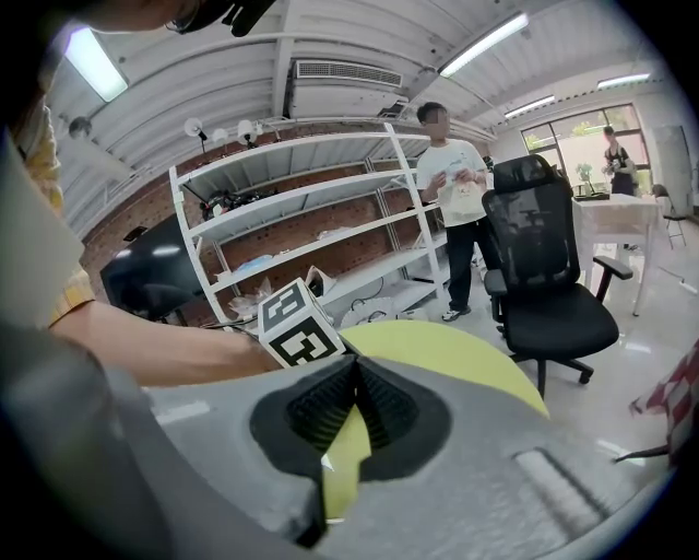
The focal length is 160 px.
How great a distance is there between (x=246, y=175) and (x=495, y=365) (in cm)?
191.3

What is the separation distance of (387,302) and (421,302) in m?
0.699

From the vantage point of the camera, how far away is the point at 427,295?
1917 mm

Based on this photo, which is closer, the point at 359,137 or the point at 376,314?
the point at 376,314

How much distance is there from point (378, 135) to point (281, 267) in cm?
170.7

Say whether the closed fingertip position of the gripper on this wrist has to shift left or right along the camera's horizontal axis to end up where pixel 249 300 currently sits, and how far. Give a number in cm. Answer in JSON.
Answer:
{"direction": "left", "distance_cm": 77.8}

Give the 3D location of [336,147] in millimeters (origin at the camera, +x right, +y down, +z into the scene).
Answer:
(-155, -1242, 1373)

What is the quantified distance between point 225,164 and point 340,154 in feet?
3.814

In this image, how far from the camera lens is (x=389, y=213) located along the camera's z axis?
210.7 centimetres

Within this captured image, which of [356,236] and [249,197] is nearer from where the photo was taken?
[249,197]

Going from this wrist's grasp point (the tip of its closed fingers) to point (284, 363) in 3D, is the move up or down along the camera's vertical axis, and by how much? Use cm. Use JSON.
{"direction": "down", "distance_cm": 3.9}

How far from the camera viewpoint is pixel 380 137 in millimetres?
1362

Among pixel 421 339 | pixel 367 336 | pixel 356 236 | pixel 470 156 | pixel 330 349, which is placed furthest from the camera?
pixel 356 236

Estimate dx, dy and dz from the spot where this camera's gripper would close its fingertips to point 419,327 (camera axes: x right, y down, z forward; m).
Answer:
(0.175, 0.079, 0.280)

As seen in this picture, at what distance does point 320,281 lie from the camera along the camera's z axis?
1424 millimetres

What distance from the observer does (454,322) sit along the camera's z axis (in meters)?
1.339

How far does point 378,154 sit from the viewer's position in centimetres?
189.5

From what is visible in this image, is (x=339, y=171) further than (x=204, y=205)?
Yes

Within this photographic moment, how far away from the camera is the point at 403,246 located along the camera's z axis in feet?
7.362

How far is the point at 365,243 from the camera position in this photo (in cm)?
209.9

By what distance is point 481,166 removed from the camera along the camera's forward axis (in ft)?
2.915

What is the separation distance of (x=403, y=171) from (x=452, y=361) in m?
1.743

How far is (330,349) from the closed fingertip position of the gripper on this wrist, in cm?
6.8

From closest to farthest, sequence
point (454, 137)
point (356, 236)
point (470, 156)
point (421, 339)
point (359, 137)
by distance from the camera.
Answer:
point (421, 339) < point (470, 156) < point (359, 137) < point (356, 236) < point (454, 137)

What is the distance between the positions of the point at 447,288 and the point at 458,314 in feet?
2.013

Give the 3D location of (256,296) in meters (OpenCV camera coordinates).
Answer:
(-0.767, 0.175, 1.199)

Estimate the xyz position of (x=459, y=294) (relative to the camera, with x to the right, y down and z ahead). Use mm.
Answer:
(945, 176, 1318)
